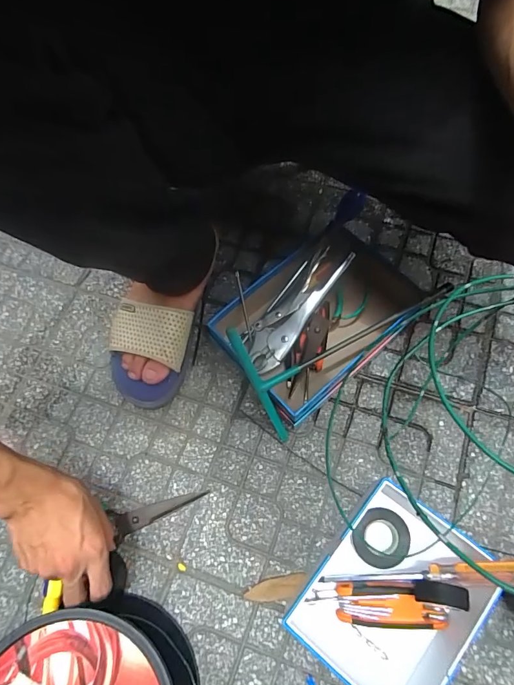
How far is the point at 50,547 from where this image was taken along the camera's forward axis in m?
0.369

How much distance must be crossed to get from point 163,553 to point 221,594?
0.278 ft

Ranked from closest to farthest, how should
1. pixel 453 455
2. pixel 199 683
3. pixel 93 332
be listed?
pixel 199 683 < pixel 453 455 < pixel 93 332

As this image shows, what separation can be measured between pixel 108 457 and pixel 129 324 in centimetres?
17.9

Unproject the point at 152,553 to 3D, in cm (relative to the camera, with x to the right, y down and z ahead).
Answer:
(-12.6, 25.7, 46.7)

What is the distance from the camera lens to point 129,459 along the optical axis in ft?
1.706

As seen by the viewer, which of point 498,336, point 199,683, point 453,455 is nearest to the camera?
point 199,683

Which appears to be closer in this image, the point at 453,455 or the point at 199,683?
the point at 199,683

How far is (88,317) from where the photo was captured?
61.7cm

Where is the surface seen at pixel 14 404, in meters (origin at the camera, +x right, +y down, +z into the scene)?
(-0.335, 0.089, 0.567)

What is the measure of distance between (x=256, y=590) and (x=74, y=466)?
0.915ft

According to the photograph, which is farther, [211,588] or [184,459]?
[184,459]

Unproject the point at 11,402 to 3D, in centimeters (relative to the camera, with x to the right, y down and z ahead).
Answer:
(-34.0, 8.6, 57.0)

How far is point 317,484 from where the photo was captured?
48.3 cm

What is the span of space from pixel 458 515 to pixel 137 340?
18.16 inches

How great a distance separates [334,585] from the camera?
0.424 m

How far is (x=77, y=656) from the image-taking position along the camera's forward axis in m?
0.353

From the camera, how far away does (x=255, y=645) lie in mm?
415

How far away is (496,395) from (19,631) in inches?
23.54

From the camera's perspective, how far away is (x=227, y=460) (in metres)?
0.508

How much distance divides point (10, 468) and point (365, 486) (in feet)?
1.239

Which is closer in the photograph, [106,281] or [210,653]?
[210,653]

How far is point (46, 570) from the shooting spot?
37.0cm
